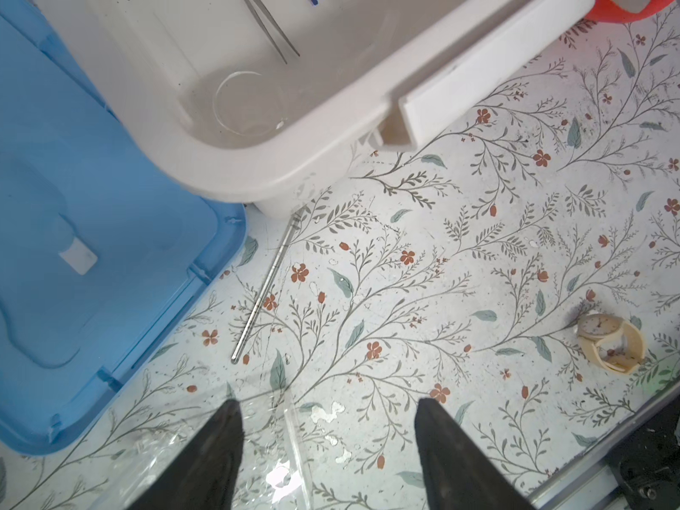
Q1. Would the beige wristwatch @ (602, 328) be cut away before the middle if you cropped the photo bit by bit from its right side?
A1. Yes.

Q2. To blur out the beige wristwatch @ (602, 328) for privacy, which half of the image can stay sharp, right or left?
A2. Left.

